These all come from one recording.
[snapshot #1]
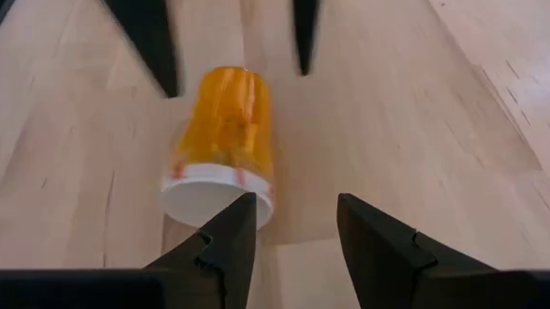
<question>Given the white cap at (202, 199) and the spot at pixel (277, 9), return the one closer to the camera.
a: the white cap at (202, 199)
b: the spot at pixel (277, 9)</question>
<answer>a: the white cap at (202, 199)</answer>
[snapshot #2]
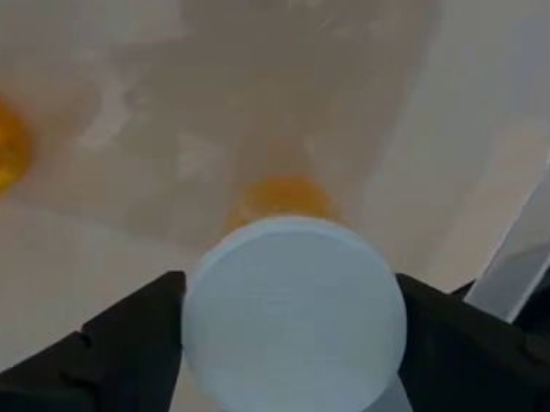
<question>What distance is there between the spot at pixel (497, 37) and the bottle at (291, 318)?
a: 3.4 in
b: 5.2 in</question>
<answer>b: 5.2 in</answer>
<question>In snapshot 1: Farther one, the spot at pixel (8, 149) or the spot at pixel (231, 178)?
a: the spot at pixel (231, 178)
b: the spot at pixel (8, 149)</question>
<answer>b: the spot at pixel (8, 149)</answer>
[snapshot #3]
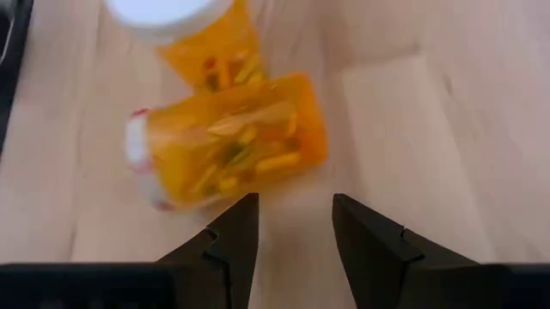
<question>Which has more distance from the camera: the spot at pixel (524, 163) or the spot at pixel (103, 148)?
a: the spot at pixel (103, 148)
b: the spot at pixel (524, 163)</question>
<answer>a: the spot at pixel (103, 148)</answer>
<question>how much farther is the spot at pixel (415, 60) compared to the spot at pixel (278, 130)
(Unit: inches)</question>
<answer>0.9 in</answer>
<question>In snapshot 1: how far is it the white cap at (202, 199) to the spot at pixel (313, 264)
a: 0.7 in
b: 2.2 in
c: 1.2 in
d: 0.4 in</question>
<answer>b: 2.2 in</answer>
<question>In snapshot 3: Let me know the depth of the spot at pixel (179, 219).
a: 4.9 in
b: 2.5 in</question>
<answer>a: 4.9 in</answer>
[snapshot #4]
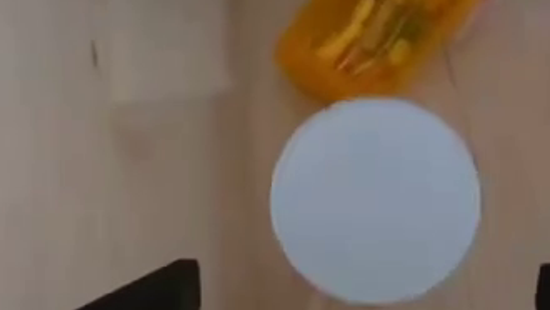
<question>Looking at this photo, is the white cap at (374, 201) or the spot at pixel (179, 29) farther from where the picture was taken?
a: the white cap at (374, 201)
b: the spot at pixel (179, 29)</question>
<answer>b: the spot at pixel (179, 29)</answer>
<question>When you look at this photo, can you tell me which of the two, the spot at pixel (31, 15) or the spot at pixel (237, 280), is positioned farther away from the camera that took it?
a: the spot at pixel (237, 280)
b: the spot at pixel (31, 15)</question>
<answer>b: the spot at pixel (31, 15)</answer>
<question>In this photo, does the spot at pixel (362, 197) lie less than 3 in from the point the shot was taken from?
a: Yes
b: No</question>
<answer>b: No</answer>
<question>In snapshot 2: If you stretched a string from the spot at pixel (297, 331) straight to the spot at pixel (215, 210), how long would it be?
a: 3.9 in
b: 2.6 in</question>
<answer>a: 3.9 in</answer>
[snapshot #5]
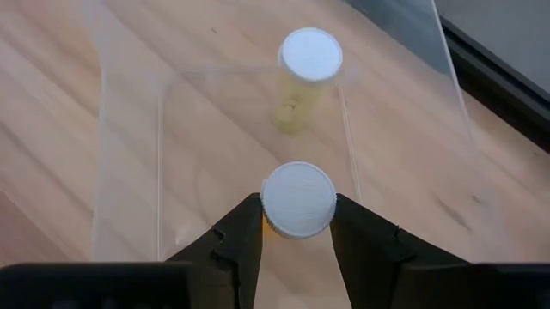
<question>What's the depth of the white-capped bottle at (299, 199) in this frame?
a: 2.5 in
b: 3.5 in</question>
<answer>b: 3.5 in</answer>
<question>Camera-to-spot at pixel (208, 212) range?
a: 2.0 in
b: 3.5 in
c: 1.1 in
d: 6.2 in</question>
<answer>d: 6.2 in</answer>
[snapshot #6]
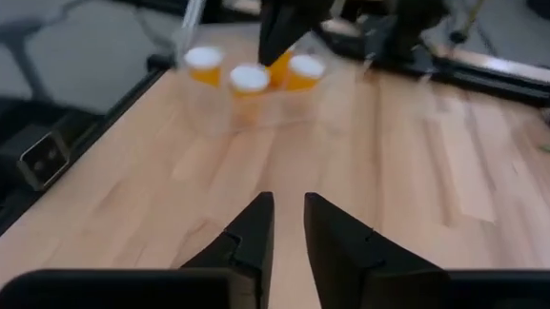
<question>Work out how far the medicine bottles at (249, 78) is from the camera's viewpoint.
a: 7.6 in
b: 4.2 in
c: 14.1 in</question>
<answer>c: 14.1 in</answer>
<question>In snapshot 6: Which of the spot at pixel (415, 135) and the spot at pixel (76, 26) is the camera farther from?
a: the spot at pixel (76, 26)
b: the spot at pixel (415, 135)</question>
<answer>a: the spot at pixel (76, 26)</answer>
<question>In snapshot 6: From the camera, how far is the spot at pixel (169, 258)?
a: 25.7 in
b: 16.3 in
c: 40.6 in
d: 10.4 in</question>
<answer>d: 10.4 in</answer>
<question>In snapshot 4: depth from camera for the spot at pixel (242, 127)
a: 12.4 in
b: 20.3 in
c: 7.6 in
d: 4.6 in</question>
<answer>c: 7.6 in</answer>
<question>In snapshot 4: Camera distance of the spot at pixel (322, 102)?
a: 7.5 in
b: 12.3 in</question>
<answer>a: 7.5 in</answer>
